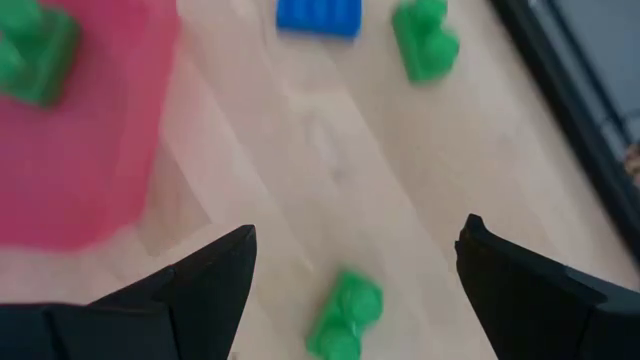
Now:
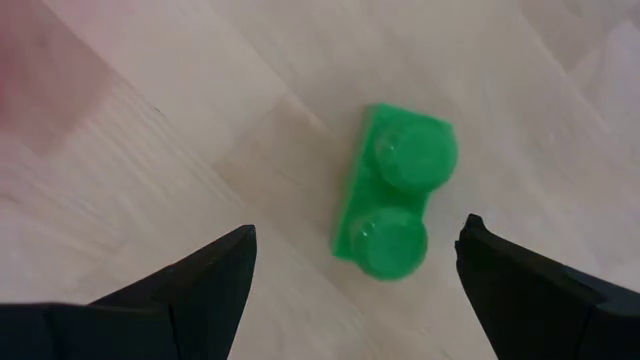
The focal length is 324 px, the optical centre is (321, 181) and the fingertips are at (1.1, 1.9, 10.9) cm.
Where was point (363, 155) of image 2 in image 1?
[336, 298]
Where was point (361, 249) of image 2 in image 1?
[327, 351]
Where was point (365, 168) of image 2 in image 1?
[336, 308]
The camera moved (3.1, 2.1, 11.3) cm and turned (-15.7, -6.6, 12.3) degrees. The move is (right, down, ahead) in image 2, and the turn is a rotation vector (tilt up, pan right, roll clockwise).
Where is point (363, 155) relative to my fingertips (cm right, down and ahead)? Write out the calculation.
In image 1: (336, 298)
Lens distortion: small
Corrected for the turn = (336, 298) rotated by (15.7, 6.6, -12.3) degrees = (386, 197)
Shift in y = 197 - 155 = 42 px
Pixels from centre = 197 - 181 = 16 px
Depth = (focal length · move down - pixels from centre · move ahead) / shift = (324 · 2.1 - 16 · 11.3) / 42 = (680.4 - 180.8) / 42 = 499.6 / 42 = 11.9 cm
Right of the camera = (x - centre x) · depth / focal length = (363 - 321) · 11.9 / 324 = 1.5 cm
Down from the camera = (y - centre y) · depth / focal length = (155 - 181) · 11.9 / 324 = -1.0 cm
Offset = (right, down, depth) - fingertips = (1.5, -1.0, 11.9) - (1.1, 1.9, 10.9) = (0.4, -2.9, 1.0) cm
Between the fingers? no
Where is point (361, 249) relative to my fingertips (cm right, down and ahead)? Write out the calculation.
In image 1: (327, 351)
Lens distortion: small
Corrected for the turn = (327, 351) rotated by (15.7, 6.6, -12.3) degrees = (386, 243)
Shift in x = 386 - 361 = 25 px
Pixels from centre = 386 - 321 = 65 px
Depth = (focal length · move right - pixels from centre · move ahead) / shift = (324 · 3.1 - 65 · 11.3) / 25 = (1004.4 - 734.5) / 25 = 269.9 / 25 = 10.8 cm
Right of the camera = (x - centre x) · depth / focal length = (361 - 321) · 10.8 / 324 = 1.3 cm
Down from the camera = (y - centre y) · depth / focal length = (249 - 181) · 10.8 / 324 = 2.3 cm
Offset = (right, down, depth) - fingertips = (1.3, 2.3, 10.8) - (1.1, 1.9, 10.9) = (0.2, 0.4, -0.1) cm
Between the fingers? yes
